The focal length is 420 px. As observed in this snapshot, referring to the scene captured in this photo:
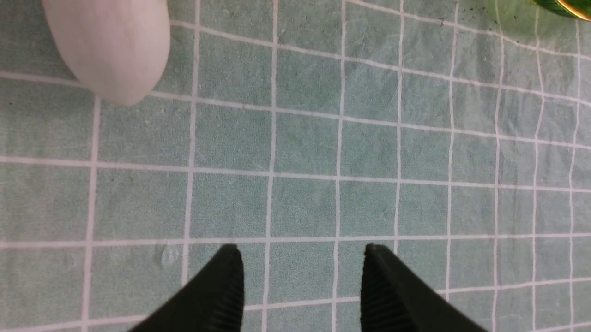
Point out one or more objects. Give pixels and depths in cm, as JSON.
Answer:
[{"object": "cloth", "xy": [323, 161], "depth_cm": 26.7}]

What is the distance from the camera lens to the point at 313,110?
0.26 meters

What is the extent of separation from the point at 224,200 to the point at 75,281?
0.08m

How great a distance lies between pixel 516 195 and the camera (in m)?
0.34

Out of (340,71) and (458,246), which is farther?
(458,246)

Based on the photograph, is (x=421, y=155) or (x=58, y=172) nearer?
(x=58, y=172)

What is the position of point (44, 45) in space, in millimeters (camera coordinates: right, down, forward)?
(-123, -61, 203)

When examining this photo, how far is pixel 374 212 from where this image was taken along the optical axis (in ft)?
0.93

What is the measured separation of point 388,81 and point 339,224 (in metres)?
0.11

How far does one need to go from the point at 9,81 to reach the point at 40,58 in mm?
18

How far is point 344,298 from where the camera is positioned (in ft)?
0.89

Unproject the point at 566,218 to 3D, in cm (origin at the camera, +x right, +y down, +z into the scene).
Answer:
(23.5, 4.2, 36.7)

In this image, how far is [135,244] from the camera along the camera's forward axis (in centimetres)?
21.9

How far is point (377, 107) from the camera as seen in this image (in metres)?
0.29

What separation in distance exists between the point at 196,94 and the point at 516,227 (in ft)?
0.89

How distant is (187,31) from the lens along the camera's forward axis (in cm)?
23.2

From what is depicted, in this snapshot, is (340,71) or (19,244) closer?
(19,244)

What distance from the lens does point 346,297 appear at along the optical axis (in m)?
0.27
